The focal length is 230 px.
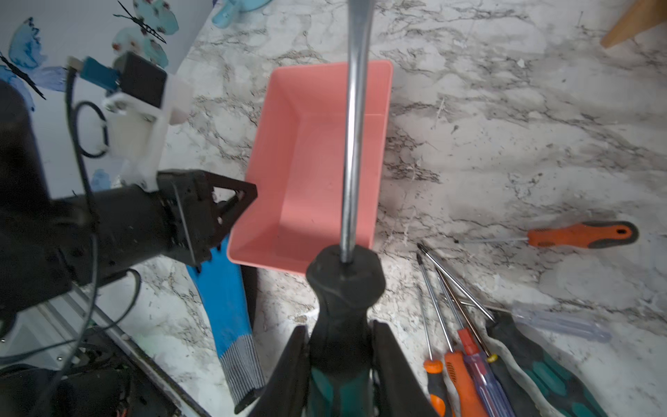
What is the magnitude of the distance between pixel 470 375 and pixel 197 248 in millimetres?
272

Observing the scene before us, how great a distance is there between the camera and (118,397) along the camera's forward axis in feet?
0.98

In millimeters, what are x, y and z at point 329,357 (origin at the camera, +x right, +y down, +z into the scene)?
(-1, 40, 67)

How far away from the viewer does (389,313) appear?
272 millimetres

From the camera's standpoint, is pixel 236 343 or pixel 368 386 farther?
pixel 236 343

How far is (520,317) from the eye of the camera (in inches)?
9.19

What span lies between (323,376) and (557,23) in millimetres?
465

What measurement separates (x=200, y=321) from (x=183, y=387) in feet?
0.25

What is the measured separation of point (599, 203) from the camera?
24.9cm

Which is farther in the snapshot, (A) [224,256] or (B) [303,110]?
(B) [303,110]

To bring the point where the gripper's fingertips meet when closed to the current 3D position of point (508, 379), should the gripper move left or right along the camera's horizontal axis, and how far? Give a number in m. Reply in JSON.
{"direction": "right", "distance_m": 0.162}

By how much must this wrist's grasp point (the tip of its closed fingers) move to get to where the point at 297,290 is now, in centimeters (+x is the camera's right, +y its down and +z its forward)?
(-4.7, 5.0, 20.7)

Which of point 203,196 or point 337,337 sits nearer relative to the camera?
point 337,337

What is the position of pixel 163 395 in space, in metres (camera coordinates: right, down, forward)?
(-0.223, 0.230, 0.305)

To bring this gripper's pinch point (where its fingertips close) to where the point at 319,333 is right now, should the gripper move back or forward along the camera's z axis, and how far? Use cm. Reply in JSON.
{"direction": "back", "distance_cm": 2.5}

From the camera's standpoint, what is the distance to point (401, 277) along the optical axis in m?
0.28

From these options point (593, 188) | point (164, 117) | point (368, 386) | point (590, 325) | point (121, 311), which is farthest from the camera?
point (121, 311)

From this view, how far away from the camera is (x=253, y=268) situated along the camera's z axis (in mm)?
322

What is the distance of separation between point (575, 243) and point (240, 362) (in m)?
0.37

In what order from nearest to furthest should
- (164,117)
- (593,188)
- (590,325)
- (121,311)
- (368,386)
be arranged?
(368,386) < (164,117) < (590,325) < (593,188) < (121,311)

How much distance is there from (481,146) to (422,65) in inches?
5.50

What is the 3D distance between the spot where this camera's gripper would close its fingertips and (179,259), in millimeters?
144

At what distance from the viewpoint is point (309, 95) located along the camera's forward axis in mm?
317

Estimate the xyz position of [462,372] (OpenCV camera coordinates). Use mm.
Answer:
(126, 151, 229)

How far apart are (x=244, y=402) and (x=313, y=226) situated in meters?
0.20

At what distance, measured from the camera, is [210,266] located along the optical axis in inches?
12.11

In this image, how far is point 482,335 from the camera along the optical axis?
248mm
